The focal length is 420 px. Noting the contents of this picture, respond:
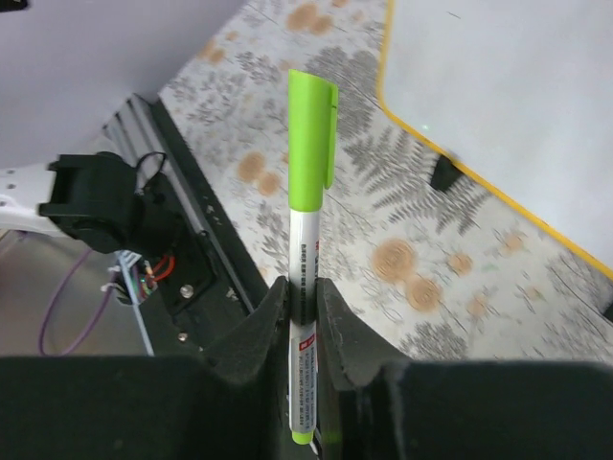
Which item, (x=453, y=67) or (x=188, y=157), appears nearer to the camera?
(x=453, y=67)

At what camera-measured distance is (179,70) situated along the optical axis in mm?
692

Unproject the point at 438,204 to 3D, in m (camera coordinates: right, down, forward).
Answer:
(0.116, -0.022, 0.365)

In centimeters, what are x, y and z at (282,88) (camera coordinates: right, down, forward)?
(-3.0, -17.4, 51.2)

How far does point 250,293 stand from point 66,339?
29.3 centimetres

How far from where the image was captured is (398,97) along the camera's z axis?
1.227 ft

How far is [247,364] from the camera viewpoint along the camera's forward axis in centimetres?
7.2

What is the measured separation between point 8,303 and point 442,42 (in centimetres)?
70.8

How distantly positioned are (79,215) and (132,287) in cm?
16.1

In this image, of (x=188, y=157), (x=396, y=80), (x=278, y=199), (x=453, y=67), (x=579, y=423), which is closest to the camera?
(x=579, y=423)

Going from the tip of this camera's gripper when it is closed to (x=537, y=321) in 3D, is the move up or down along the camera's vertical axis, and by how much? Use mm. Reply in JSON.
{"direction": "down", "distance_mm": 46}

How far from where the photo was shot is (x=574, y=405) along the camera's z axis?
3.1cm

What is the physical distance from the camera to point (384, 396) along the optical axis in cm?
3.2

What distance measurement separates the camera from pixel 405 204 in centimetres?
37.9

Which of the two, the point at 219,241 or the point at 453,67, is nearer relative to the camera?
the point at 453,67

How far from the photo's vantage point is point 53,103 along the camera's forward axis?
628mm

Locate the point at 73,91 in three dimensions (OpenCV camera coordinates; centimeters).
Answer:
(-35.7, -21.2, 63.1)

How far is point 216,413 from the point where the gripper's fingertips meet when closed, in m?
0.117

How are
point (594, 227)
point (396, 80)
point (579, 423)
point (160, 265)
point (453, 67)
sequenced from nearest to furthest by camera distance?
1. point (579, 423)
2. point (594, 227)
3. point (453, 67)
4. point (396, 80)
5. point (160, 265)

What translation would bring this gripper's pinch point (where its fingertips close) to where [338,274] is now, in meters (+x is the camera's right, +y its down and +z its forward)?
(0.030, 0.022, 0.239)

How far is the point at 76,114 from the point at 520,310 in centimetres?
67.8

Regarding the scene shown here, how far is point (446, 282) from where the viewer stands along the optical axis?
338 mm

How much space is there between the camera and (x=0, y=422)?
0.098 ft

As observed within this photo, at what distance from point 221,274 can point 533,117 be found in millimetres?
327

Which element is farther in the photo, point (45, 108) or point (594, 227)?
point (45, 108)

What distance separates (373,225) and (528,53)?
0.185 meters

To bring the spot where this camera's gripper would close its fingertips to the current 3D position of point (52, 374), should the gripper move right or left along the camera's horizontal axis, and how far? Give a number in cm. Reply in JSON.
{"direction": "left", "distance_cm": 2.0}
